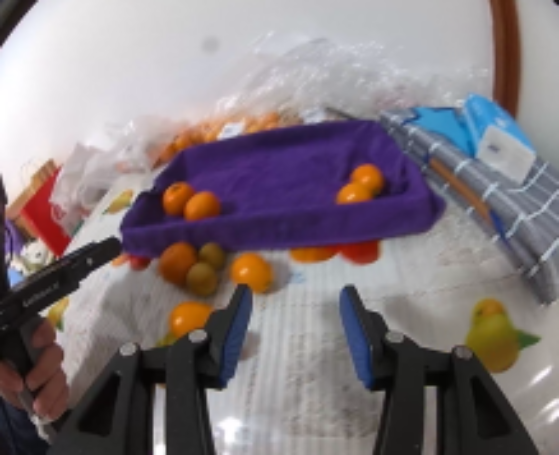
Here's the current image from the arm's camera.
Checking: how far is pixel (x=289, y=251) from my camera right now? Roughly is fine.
It's roughly 9 inches from the lens.
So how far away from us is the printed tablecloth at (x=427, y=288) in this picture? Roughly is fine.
The camera is 6 inches from the printed tablecloth at (x=427, y=288).
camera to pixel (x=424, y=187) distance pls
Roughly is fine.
Close to 7 inches.
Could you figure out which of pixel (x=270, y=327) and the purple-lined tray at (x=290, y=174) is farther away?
The more distant is the purple-lined tray at (x=290, y=174).
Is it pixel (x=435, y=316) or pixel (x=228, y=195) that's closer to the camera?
pixel (x=435, y=316)
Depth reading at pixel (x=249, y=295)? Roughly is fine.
Its depth is about 4 inches.
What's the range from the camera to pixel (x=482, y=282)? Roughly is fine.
Maybe 6 inches.
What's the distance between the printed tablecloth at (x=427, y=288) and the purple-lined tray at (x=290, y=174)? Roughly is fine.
Just about 8 inches.
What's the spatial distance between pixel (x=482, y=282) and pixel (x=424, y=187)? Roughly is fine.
Somewhere around 4 inches.
